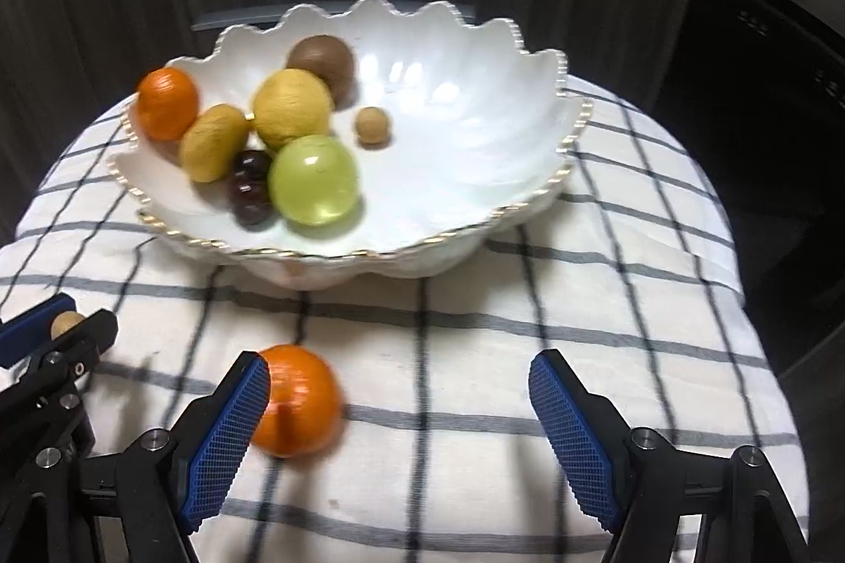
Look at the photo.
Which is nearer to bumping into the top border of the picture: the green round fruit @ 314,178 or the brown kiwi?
the brown kiwi
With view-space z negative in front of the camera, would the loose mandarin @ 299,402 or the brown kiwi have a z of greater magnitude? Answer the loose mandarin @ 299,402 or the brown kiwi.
the brown kiwi
